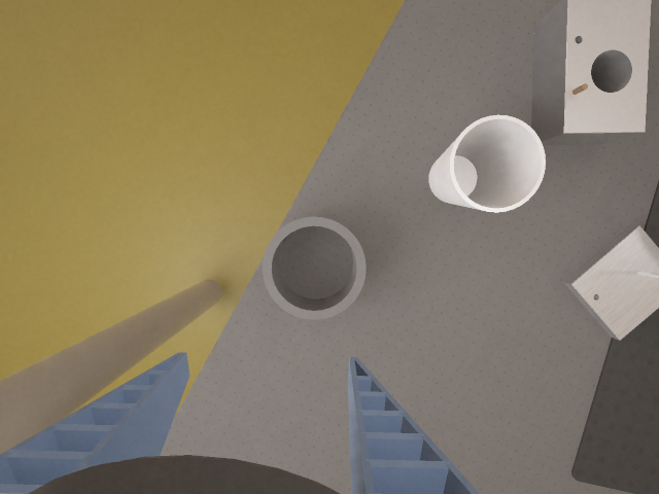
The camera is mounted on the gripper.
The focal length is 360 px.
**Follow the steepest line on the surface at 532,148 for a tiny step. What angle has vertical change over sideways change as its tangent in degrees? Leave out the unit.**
83

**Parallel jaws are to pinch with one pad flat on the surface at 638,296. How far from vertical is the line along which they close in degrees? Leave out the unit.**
0

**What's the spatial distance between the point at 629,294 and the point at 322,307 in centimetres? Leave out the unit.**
30.5

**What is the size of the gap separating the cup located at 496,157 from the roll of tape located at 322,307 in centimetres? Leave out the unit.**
8.5

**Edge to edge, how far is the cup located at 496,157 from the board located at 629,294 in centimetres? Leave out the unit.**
12.8

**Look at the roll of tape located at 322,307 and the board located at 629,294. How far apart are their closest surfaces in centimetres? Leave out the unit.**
20.8

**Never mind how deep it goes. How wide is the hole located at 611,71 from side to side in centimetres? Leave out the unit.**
3.5

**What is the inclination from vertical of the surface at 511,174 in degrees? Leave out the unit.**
7

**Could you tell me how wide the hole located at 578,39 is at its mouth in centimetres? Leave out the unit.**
0.6

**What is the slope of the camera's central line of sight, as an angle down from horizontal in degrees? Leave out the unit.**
86

